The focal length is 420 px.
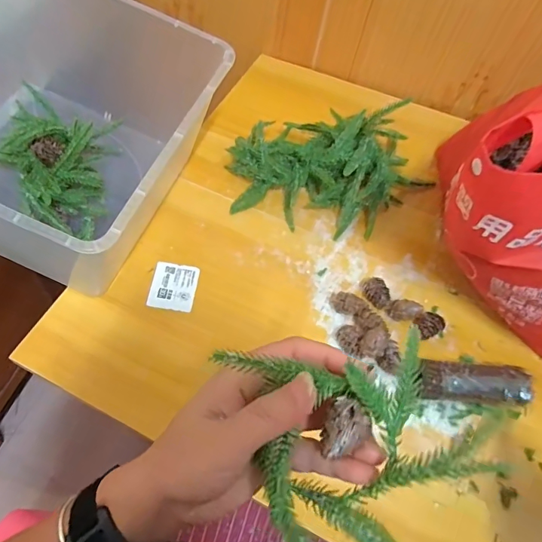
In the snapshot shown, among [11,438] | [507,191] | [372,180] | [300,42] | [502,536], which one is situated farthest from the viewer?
[11,438]

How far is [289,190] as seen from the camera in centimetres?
54.0

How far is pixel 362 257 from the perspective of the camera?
1.696 feet

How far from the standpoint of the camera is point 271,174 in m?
0.548

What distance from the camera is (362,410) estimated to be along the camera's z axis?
19.1cm

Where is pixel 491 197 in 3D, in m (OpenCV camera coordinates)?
(0.156, -0.050, 0.347)

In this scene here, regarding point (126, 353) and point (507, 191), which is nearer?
point (507, 191)

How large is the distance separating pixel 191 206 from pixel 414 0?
15.50 inches

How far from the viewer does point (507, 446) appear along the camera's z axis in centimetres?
41.6

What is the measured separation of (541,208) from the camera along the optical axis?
0.344 metres

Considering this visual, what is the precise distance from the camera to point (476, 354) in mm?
467

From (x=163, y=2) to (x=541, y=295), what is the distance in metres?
0.710

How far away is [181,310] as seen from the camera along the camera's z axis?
0.446 metres

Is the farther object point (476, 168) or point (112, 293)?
point (112, 293)

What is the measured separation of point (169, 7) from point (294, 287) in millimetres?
565

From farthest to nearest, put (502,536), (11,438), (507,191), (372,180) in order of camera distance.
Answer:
(11,438), (372,180), (502,536), (507,191)

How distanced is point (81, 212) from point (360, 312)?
1.071 ft

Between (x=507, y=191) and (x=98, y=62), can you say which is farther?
(x=98, y=62)

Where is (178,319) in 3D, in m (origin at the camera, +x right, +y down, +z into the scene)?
(-0.101, 0.053, 0.442)

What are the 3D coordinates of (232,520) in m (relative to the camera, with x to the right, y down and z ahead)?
(-0.038, 0.241, 0.383)

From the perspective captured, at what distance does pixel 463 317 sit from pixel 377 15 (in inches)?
16.97

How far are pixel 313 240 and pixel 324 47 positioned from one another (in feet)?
1.151

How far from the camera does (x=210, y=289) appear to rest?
467mm
